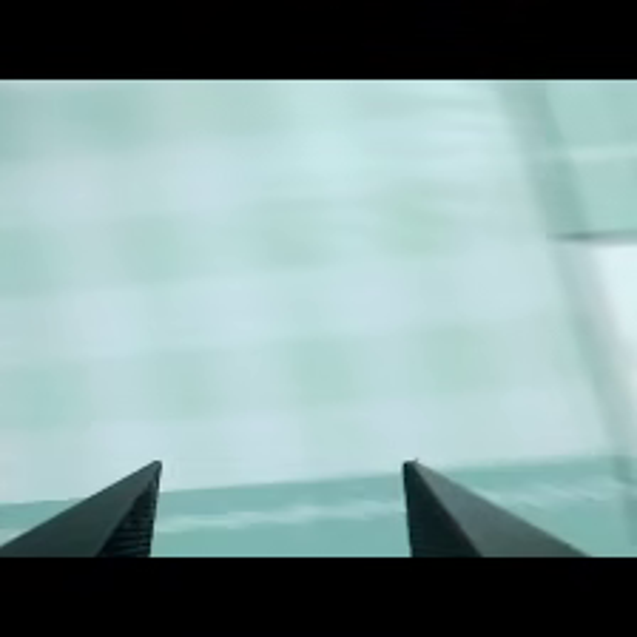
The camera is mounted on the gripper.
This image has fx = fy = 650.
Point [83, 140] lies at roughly 15.9 inches from the camera.
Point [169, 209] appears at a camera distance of 15.7 inches.
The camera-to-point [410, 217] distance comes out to 15.9 inches.
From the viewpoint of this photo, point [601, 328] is 15.8 inches away.
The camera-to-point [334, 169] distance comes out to 16.0 inches.
